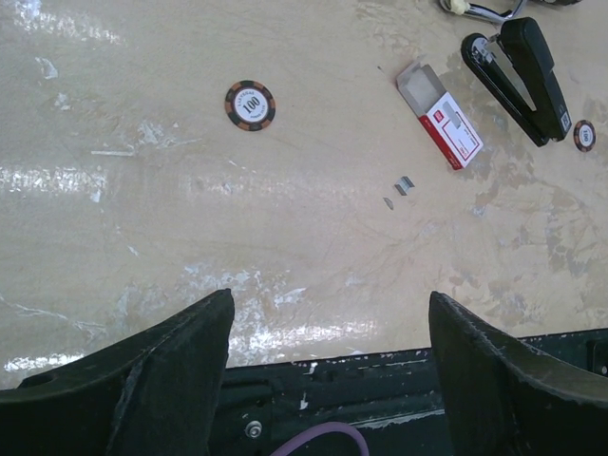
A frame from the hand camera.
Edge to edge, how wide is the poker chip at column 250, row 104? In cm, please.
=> Approx. 3.9 centimetres
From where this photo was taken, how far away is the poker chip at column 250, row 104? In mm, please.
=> Approx. 325 millimetres
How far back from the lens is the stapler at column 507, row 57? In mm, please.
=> Approx. 404 millimetres
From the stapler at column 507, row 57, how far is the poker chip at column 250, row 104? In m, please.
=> Approx. 0.259 metres
